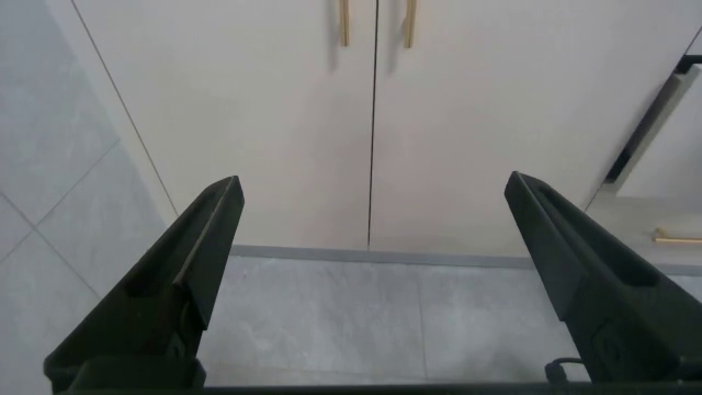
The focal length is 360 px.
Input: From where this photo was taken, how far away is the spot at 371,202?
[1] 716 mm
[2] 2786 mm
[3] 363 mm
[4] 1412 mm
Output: [1] 716 mm
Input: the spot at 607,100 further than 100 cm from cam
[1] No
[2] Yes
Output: [1] No
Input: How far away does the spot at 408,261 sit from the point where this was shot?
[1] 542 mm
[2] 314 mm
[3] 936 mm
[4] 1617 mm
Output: [3] 936 mm
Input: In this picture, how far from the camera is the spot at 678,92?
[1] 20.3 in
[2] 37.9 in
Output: [1] 20.3 in
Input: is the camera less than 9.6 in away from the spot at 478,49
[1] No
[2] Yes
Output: [1] No
